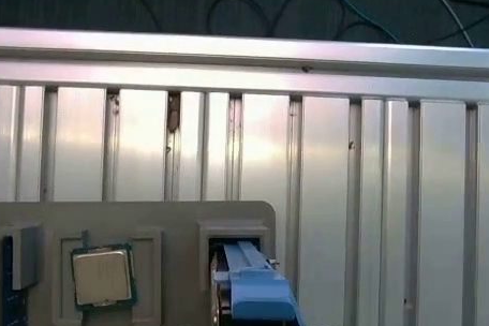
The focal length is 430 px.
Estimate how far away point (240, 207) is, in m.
0.269
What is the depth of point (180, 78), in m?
0.278
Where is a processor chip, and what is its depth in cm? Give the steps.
Location: (103, 279)
Edge pixels: (100, 247), (105, 305)
Apparent size = √((105 - 100)² + (305 - 247)²) = 58 px
True size ≈ 3.5 cm
Distance from the camera = focal length · true size / apparent size = 430 · 3.5 / 58 = 25.9 cm
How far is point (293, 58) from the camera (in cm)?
27.9
